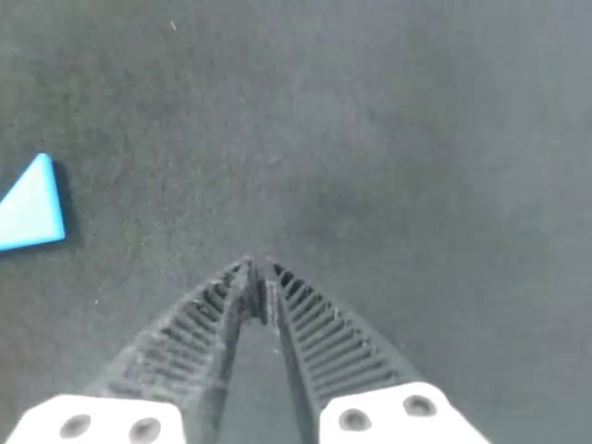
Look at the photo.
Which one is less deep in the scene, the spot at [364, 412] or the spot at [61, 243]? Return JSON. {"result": "spot at [364, 412]"}
